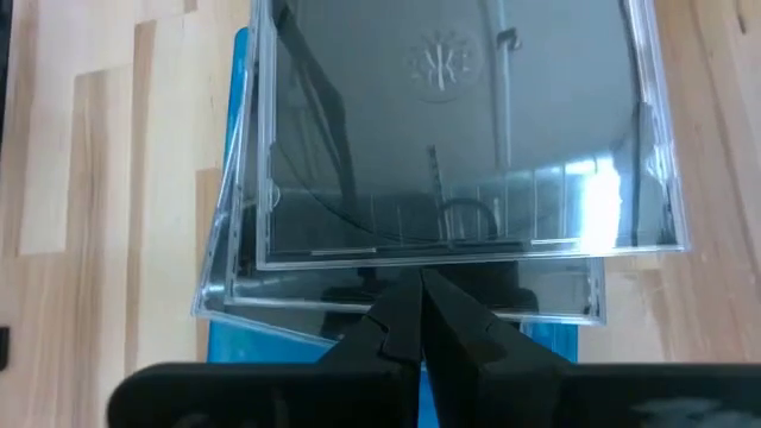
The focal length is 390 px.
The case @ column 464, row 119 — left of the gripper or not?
no
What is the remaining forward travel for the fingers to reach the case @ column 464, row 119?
23 mm
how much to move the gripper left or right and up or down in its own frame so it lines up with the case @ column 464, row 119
right: 14 mm / up: 43 mm
